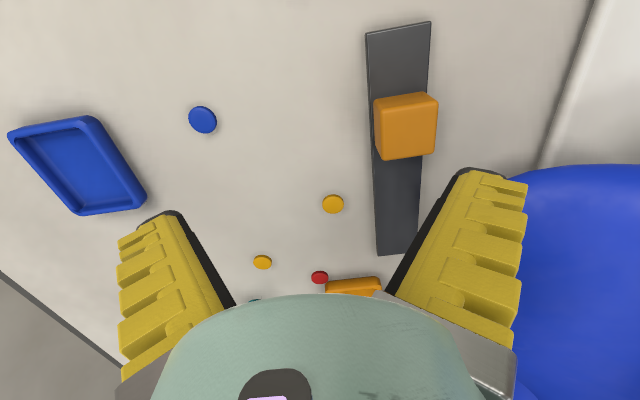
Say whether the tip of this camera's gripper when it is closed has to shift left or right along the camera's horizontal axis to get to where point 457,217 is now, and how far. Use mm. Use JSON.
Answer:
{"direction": "right", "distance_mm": 43}

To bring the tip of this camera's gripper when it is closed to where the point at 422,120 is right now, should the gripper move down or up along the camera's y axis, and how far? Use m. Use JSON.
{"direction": "up", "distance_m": 0.077}

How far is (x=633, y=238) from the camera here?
7.72 inches

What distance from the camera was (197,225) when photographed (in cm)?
35.8

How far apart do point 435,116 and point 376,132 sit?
0.055 metres

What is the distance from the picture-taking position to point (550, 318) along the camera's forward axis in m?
0.259

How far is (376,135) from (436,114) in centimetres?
5.7

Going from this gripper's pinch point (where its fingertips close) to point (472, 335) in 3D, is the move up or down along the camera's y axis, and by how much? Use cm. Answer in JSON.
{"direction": "down", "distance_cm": 1.8}

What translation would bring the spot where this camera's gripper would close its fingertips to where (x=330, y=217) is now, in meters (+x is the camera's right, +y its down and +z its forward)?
(0.015, 0.016, 0.234)

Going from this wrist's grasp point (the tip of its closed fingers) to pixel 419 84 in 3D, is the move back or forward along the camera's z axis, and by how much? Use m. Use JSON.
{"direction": "forward", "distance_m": 0.130}

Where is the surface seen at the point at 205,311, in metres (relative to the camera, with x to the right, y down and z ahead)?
(-0.029, 0.028, 0.067)

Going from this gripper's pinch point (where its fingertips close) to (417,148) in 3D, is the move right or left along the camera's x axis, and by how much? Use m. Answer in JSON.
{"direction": "right", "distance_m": 0.092}

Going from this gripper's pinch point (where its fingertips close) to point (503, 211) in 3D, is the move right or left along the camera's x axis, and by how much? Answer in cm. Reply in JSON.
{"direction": "right", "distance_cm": 5.6}

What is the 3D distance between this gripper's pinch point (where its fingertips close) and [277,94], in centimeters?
18.8

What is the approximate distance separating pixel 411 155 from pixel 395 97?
0.056 m

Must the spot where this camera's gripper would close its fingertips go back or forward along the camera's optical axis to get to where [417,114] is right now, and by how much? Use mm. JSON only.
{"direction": "forward", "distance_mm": 106}

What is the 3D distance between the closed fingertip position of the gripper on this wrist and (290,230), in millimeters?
252

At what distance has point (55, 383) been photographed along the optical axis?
4.957 feet

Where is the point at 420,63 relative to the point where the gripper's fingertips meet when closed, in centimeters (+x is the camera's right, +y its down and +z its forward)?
(9.3, -13.2, 12.0)

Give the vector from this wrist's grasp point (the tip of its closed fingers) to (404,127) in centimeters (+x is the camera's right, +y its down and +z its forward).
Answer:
(7.6, -7.2, 11.2)
